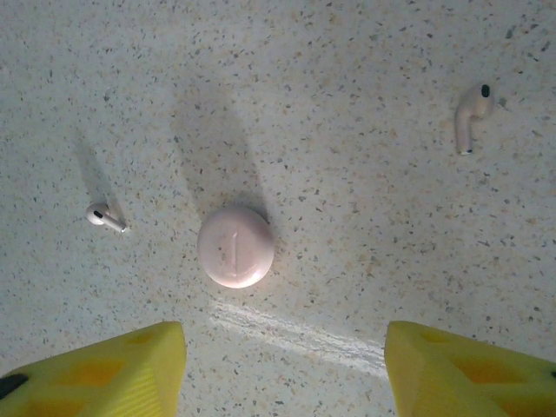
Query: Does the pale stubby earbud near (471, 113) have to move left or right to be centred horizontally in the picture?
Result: left
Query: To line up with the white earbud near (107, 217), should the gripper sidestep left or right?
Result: left
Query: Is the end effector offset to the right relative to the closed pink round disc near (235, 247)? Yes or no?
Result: yes
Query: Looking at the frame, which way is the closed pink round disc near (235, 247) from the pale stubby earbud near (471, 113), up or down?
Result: down
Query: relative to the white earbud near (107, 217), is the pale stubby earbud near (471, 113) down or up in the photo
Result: up
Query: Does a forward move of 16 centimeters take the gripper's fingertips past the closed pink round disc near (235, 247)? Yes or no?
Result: yes
